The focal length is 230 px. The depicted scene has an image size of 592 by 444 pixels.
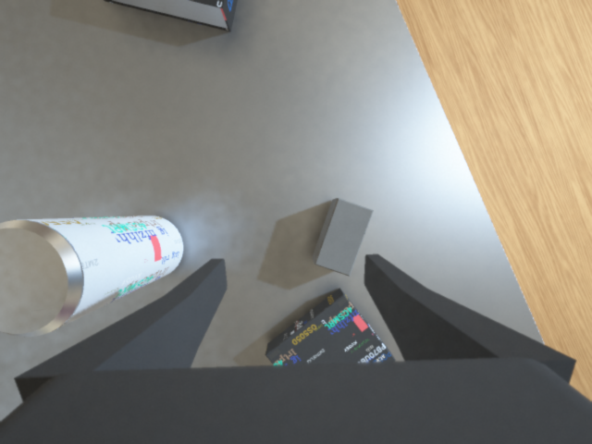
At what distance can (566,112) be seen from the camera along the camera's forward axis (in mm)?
999

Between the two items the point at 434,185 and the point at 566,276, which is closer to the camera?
the point at 434,185

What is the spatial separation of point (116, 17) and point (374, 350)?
1.401 ft

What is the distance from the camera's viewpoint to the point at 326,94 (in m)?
0.237

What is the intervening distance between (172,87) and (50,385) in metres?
0.280

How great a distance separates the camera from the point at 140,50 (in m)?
0.235

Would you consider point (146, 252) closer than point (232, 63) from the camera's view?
Yes

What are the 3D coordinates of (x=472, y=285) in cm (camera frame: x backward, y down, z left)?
(-24.7, 6.8, -19.0)

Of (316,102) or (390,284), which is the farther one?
(316,102)

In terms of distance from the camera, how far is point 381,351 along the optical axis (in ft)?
0.750

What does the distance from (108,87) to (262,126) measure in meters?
0.164

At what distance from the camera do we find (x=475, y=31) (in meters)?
0.983

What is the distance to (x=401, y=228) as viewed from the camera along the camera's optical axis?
0.800ft

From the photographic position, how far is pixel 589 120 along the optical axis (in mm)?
1001

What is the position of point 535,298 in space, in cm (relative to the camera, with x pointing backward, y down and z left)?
(-103.8, 34.6, -108.4)

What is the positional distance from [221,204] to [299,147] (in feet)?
0.334

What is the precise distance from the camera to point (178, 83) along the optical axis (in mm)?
237

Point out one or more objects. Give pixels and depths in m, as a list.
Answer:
- block (341,236): 0.211 m
- can (78,266): 0.126 m
- box (328,337): 0.228 m
